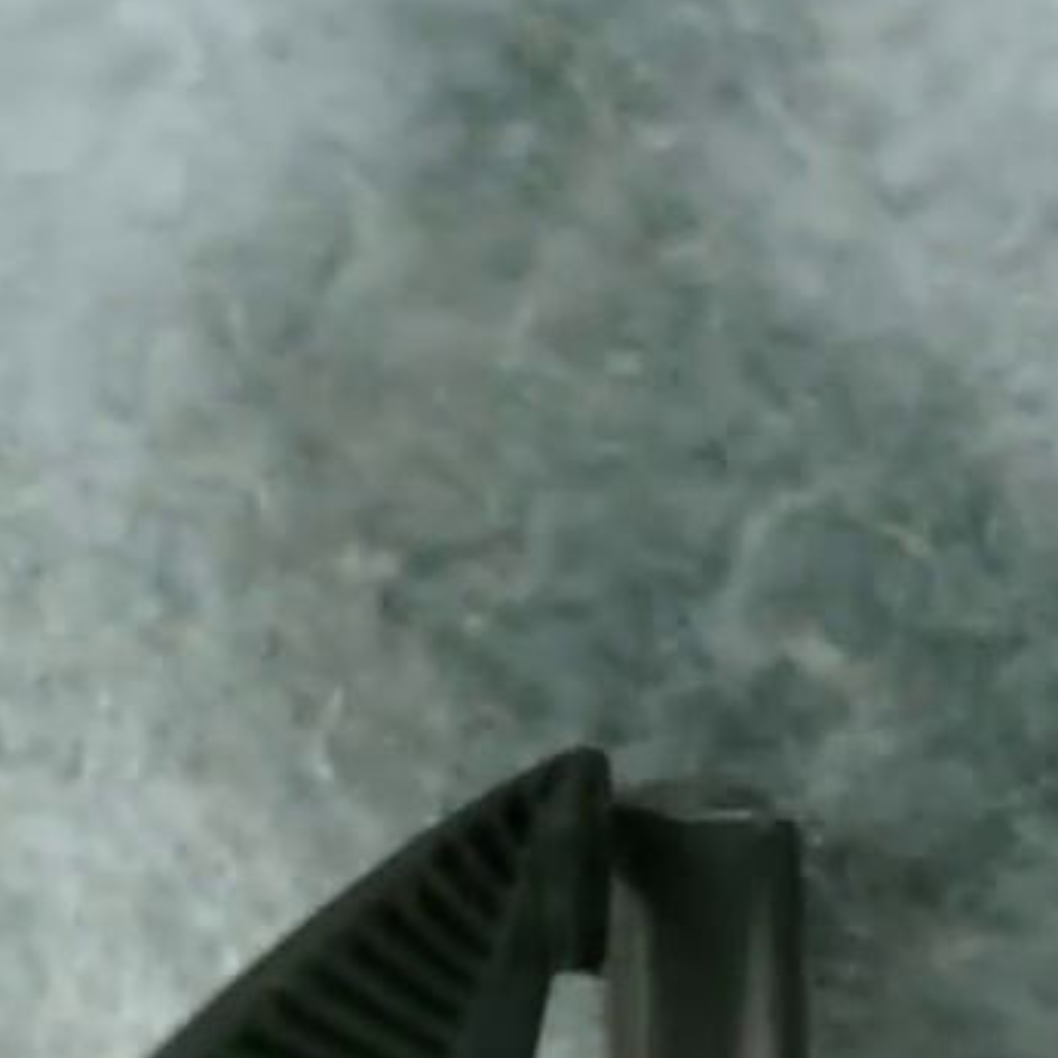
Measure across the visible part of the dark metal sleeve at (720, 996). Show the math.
Physical span ≈ 1.7 cm
Edges: (609, 1000), (805, 994)
Apparent span = √((805 − 609)² + (1000 − 994)²) = 196 px
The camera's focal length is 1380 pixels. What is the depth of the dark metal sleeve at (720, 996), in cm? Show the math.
Distance from the camera = focal length × physical span ÷ apparent span = 1380 × 1.7 ÷ 196 = 12.0 cm
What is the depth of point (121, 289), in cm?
14.8
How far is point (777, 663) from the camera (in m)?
0.13
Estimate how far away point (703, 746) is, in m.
0.13
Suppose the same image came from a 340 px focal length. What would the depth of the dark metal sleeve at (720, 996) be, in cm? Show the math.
Distance from the camera = focal length × physical span ÷ apparent span = 340 × 1.7 ÷ 196 = 2.9 cm
